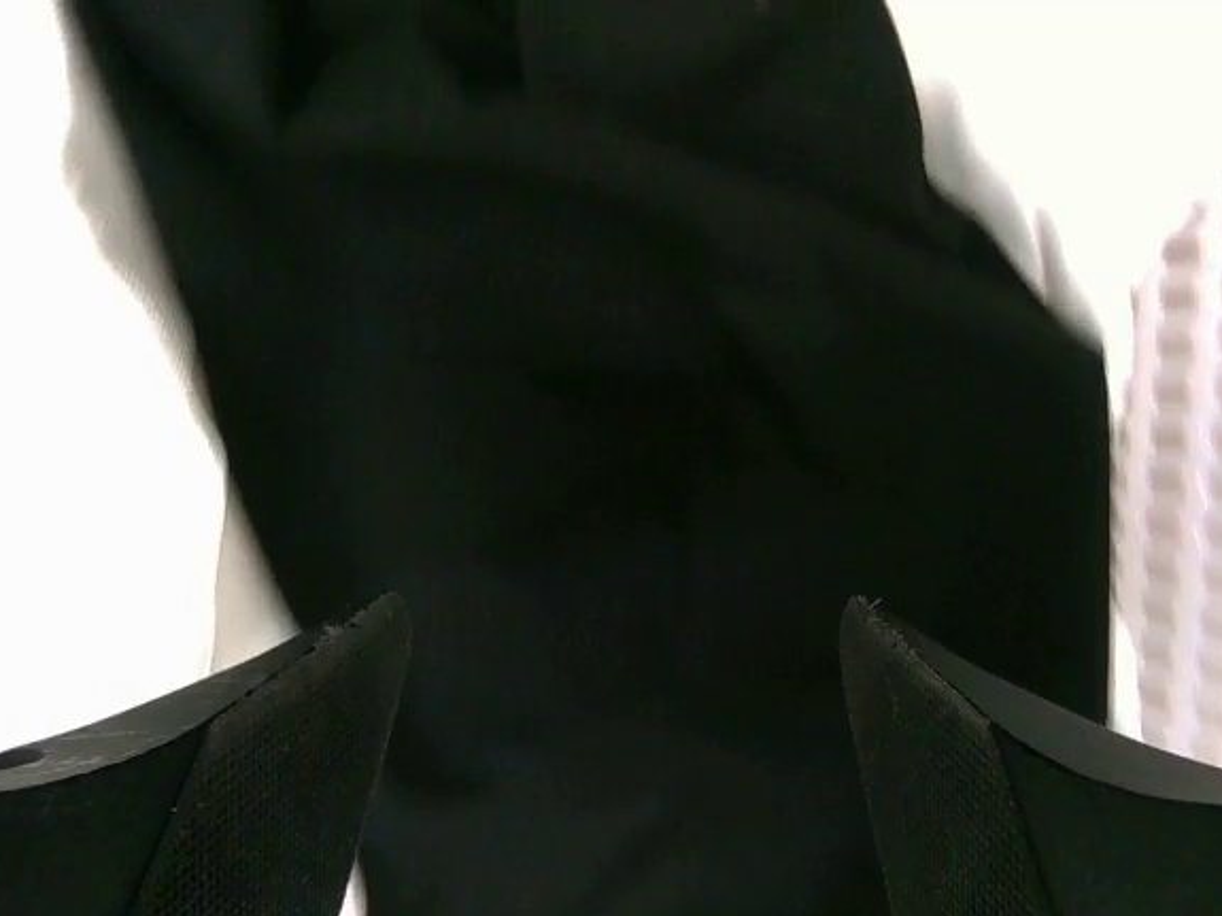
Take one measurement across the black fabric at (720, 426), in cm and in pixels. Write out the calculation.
True span ≈ 18.9 cm
Endpoints: (273, 567), (1054, 322)
Span in pixels = √((1054 - 273)² + (567 - 322)²) = 819 px
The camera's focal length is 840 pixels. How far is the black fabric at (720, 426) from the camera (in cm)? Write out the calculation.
Distance from the camera = focal length × true span / span in pixels = 840 × 18.9 / 819 = 19.4 cm
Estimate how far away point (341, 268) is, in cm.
18.0
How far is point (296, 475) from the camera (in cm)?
19.3
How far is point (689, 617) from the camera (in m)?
0.196
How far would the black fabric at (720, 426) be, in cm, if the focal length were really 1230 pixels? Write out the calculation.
Distance from the camera = focal length × true span / span in pixels = 1230 × 18.9 / 819 = 28.4 cm
